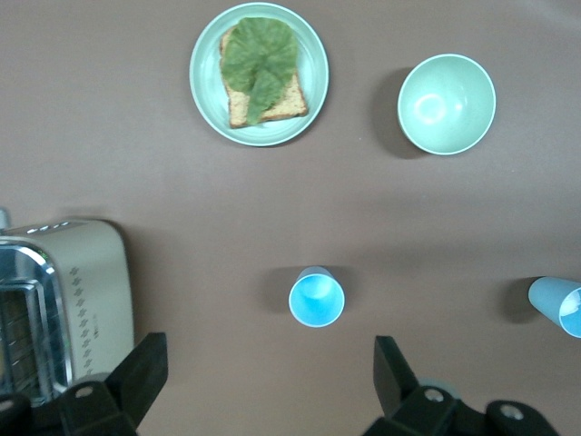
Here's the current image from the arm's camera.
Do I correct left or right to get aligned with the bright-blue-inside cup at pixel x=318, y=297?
right

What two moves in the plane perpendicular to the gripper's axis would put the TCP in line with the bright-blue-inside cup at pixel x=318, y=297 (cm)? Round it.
right: 5 centimetres / down: 9 centimetres

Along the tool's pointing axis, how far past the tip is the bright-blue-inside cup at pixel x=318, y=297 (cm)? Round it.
39 centimetres

